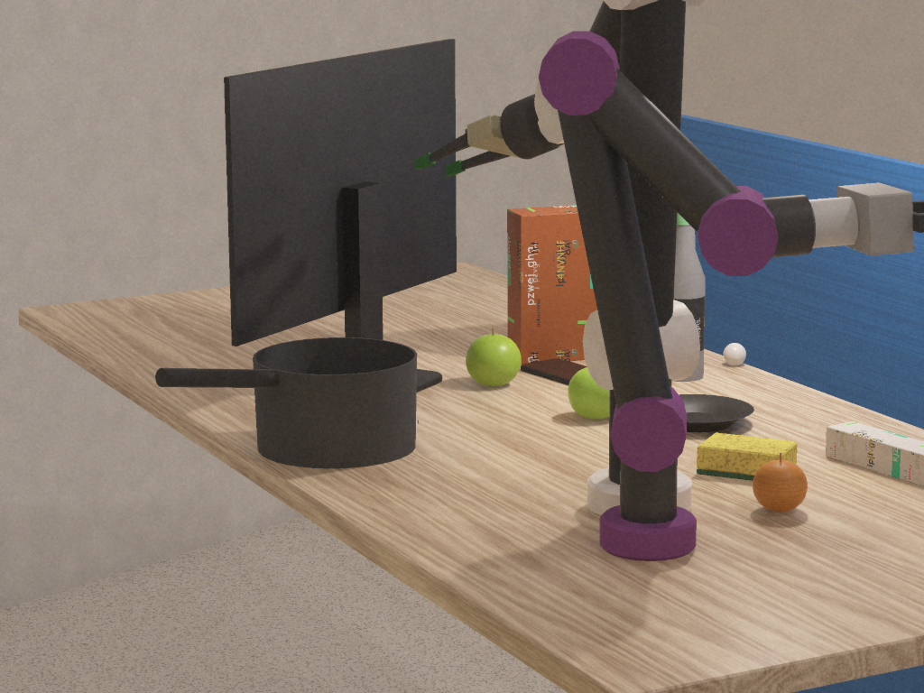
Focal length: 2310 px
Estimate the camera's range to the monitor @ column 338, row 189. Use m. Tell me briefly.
3.02 m, roughly.
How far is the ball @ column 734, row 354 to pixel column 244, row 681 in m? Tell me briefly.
They're about 1.79 m apart.
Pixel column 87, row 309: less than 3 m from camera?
No
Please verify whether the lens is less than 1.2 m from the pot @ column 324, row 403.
No
